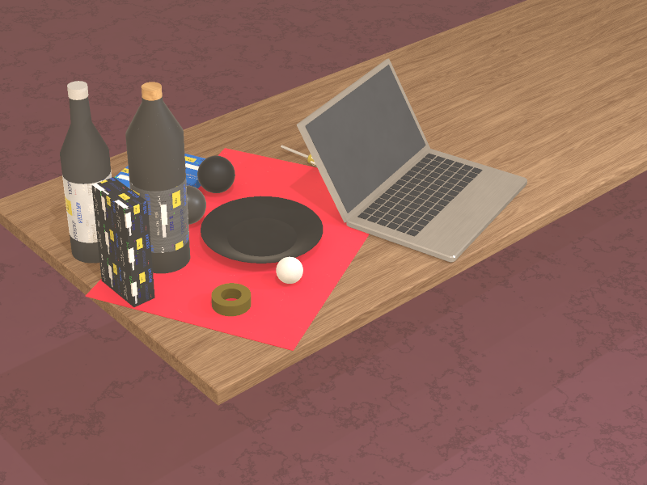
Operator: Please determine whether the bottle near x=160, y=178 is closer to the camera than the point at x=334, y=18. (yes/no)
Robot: Yes
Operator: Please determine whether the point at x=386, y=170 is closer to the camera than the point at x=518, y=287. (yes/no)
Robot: Yes
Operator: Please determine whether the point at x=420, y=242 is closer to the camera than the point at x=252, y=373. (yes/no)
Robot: No
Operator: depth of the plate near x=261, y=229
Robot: Approximately 2.01 m
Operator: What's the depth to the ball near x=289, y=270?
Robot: Approximately 1.86 m
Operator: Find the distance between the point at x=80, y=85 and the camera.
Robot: Approximately 1.79 m
